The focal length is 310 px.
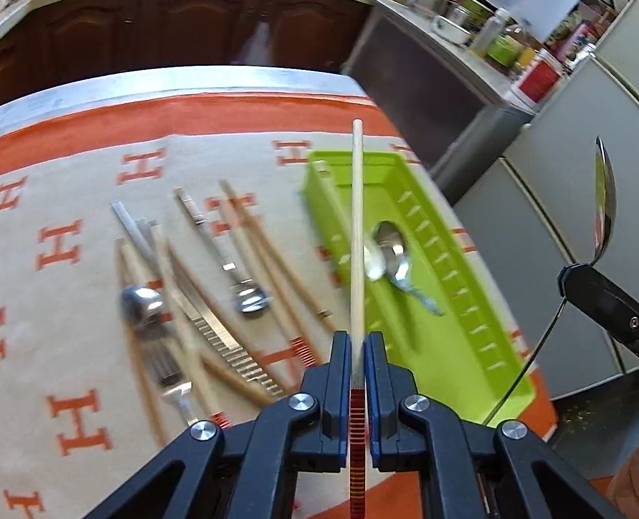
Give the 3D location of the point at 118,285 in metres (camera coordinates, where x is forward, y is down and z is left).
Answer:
(0.211, 0.020, 0.160)

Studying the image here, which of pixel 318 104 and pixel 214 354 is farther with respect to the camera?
pixel 318 104

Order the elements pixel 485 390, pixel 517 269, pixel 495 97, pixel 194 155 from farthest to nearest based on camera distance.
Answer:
pixel 517 269 > pixel 495 97 > pixel 194 155 > pixel 485 390

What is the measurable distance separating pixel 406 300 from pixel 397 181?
5.49 inches

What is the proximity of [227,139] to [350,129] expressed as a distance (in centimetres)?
17.6

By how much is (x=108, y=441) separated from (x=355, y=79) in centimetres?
109.7

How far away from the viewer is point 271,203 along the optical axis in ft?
0.980

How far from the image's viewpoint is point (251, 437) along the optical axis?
2.62 inches

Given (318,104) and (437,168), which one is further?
(437,168)

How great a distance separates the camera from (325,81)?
48.1 centimetres

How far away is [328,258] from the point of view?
0.286m

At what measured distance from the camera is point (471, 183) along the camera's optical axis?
2.412ft

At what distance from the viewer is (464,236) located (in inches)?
14.51

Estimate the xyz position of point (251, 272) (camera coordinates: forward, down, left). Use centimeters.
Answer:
(25.4, 1.1, 5.6)

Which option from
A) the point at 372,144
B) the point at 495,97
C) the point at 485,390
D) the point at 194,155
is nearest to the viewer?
the point at 485,390

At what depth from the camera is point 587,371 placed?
445 mm

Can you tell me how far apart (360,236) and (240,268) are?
0.458 ft

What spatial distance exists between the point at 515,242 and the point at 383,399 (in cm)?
65.6

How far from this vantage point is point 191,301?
0.737ft

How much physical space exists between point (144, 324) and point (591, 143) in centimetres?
70.9

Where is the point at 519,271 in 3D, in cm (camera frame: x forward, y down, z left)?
(58.7, 2.5, -43.6)

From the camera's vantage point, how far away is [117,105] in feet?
1.001

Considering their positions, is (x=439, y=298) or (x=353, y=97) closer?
(x=439, y=298)
